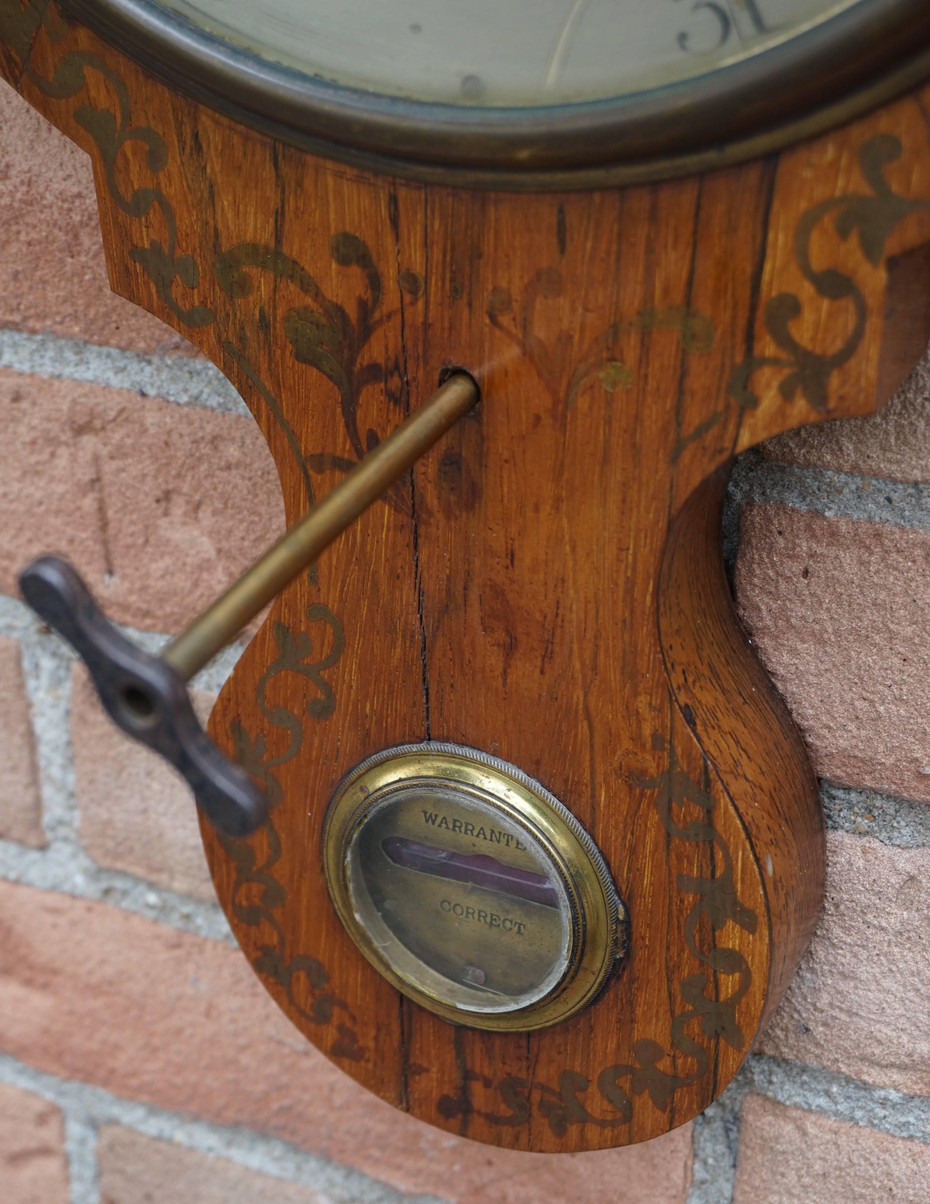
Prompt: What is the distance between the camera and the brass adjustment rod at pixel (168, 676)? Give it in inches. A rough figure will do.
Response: 11 in

